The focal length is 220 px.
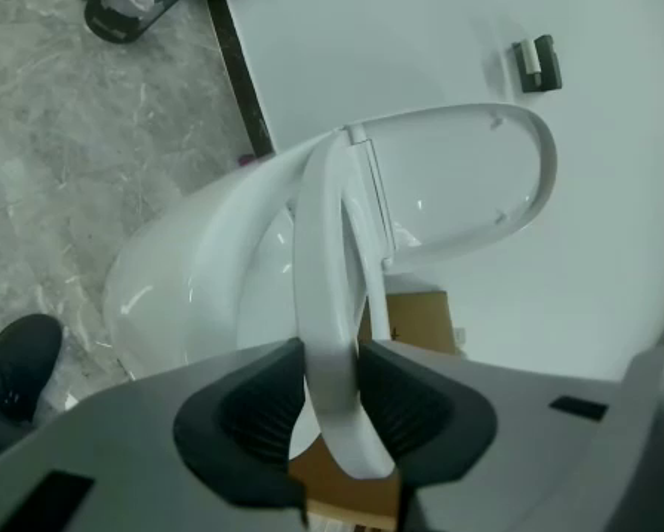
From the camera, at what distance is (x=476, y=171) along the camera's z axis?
1.555ft

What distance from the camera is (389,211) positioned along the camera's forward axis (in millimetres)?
551

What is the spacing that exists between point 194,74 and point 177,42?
0.139m

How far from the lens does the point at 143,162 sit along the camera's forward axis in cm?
40.5

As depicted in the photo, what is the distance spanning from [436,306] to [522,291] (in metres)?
0.436

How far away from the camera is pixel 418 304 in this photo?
3.014ft

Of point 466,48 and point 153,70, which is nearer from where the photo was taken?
point 153,70

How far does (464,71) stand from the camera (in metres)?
0.486

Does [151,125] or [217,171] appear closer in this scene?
[151,125]

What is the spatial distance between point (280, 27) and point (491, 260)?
123.5 centimetres

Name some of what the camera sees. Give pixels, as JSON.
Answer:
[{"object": "seat ring", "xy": [338, 277]}]

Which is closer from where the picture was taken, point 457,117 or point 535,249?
point 457,117

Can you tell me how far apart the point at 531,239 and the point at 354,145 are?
2.713 ft

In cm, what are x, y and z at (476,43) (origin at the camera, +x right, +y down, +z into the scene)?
(47.5, -68.4, 42.1)

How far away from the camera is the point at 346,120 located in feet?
2.194

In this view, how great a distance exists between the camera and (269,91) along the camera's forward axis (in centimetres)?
66.3

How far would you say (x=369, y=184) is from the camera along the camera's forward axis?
1.581 ft

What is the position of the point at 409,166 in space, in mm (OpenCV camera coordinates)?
(190, -235, 485)
